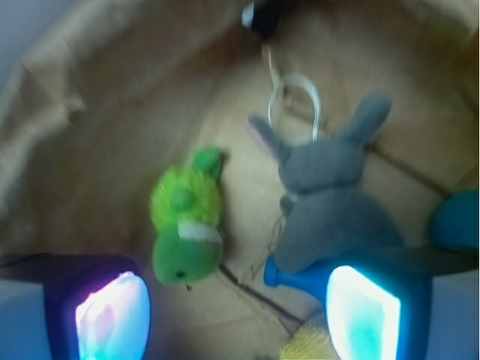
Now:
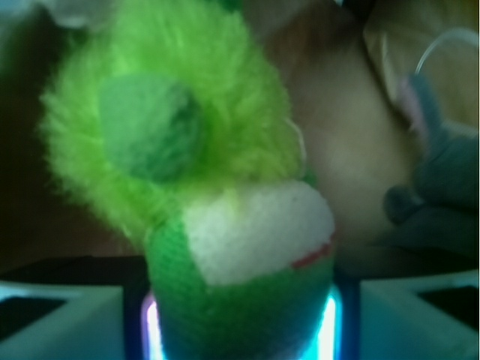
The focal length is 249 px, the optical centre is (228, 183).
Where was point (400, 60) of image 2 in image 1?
[294, 70]
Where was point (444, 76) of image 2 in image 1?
[328, 81]
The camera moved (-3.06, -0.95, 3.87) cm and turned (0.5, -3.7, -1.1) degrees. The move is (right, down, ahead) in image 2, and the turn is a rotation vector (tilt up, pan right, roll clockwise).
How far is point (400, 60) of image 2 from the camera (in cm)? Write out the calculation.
Same point in image 1: (294, 70)
Lens distortion: too large to triangulate
Depth ≈ 11.2 cm
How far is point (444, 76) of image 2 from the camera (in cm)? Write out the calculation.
Same point in image 1: (328, 81)
Lens distortion: too large to triangulate
Depth ≈ 10.6 cm
